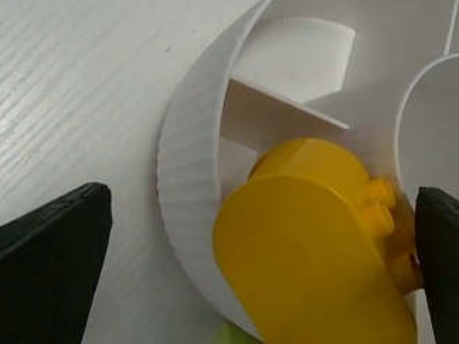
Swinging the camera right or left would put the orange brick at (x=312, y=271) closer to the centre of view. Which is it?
right

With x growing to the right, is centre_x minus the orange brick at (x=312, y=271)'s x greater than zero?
no

